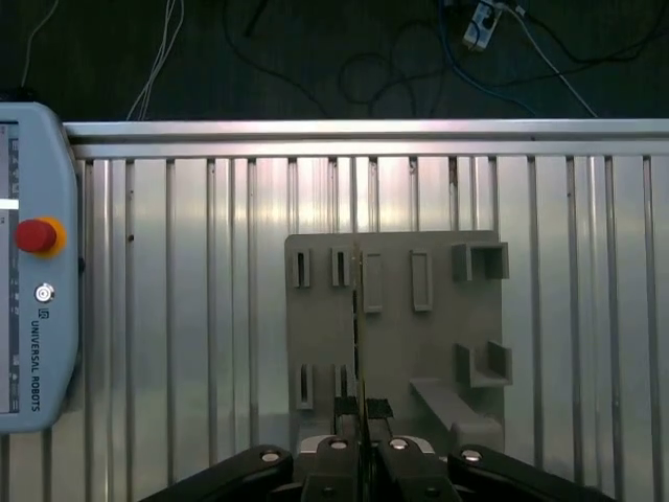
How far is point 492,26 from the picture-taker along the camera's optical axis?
1.248 m

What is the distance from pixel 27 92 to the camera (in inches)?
49.44

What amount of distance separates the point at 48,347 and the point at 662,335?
1.906ft

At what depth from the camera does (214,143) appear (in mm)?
406

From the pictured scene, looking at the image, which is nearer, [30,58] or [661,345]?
[661,345]

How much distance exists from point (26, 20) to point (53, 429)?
1.430m

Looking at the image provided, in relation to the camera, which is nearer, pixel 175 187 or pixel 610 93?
pixel 175 187

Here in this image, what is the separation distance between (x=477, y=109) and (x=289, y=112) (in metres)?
0.578

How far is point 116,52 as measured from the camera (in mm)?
1260

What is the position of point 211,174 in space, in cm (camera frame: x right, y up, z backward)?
(-12.1, 8.3, -41.3)

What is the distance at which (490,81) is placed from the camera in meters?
1.274

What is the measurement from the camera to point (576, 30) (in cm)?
129.1

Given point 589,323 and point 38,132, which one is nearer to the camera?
point 38,132

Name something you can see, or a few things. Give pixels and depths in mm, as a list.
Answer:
- grey fixture plate [418, 345]: 396 mm

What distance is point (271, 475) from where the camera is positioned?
0.099 meters

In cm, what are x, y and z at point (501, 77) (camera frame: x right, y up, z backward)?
(52.3, 55.6, -127.5)

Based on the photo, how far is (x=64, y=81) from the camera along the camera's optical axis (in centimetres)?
125.8

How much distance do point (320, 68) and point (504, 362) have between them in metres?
1.125
